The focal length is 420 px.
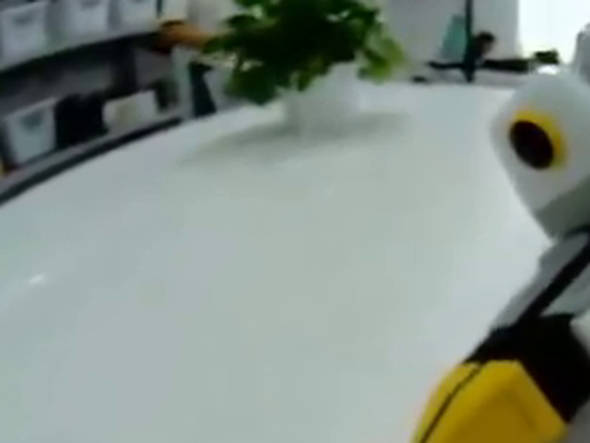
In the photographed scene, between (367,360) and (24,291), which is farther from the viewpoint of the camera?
(24,291)

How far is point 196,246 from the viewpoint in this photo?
360mm

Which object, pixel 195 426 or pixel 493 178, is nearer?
pixel 195 426

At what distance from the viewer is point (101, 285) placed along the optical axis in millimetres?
327

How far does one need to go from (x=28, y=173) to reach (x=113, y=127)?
22.45 inches

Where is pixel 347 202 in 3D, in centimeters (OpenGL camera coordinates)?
(4.9, 1.8, -40.2)

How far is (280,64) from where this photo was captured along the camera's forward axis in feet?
2.283

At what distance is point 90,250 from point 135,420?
271 millimetres

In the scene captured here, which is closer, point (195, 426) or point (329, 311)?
point (195, 426)

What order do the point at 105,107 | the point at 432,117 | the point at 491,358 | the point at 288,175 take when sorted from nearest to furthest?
the point at 491,358 → the point at 288,175 → the point at 432,117 → the point at 105,107

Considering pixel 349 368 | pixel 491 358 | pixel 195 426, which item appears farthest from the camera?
pixel 349 368

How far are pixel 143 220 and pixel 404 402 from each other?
0.369 metres

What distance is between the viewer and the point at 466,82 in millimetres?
1857

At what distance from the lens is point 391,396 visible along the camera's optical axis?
0.569ft

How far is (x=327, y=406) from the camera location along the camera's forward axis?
0.174m

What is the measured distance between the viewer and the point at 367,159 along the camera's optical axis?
1.797 feet

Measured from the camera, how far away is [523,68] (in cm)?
307.4

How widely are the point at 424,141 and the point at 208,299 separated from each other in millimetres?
458

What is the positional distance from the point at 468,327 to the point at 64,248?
0.427m

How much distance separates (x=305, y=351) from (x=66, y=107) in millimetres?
2167

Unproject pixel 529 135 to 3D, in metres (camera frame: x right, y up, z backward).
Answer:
(0.090, 0.039, -0.148)

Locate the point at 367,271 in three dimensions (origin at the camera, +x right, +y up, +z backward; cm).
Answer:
(4.8, -3.4, -27.9)

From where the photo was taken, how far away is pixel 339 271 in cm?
28.4
